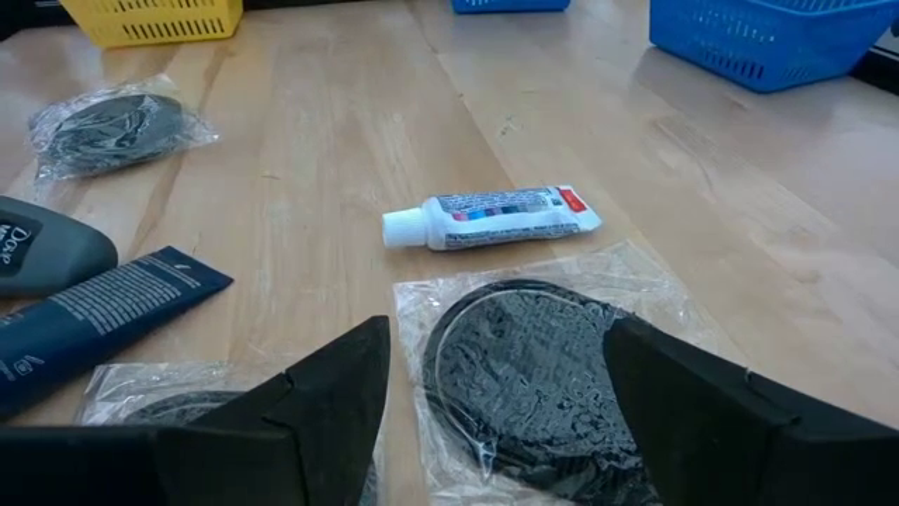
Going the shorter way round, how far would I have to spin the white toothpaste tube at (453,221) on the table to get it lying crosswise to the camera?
17°.

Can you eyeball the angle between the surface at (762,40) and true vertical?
9°.

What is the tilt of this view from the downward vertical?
48°.

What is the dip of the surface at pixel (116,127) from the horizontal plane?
7°.

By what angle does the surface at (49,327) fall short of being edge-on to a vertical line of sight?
73°.

